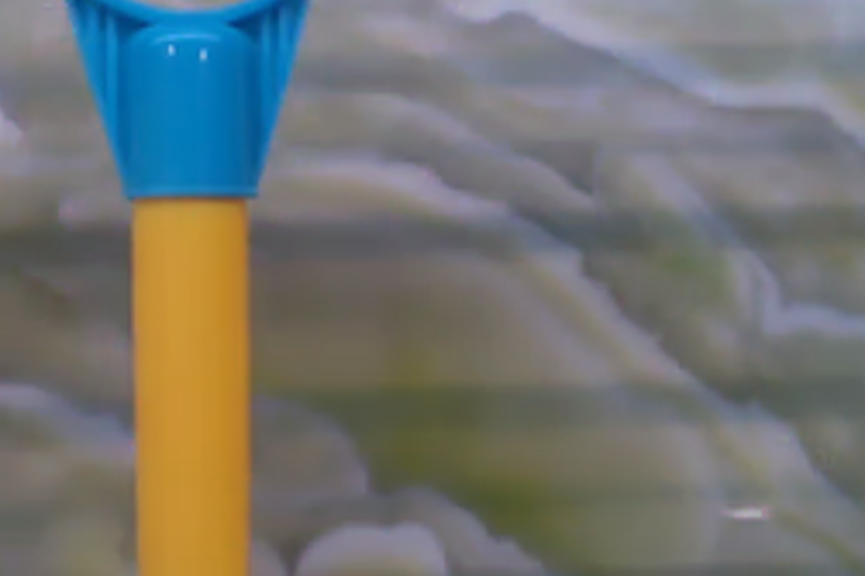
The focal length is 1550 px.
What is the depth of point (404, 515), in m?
0.332
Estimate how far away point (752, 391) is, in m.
0.343
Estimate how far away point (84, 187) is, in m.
0.350
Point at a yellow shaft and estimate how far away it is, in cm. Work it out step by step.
Location: (191, 232)
Edges: (139, 455), (249, 455)
Apparent span = 249 - 139 = 110 px
Real span: about 1.1 cm
Distance from the camera = focal length * real span / apparent span = 1550 * 1.1 / 110 = 15.5 cm
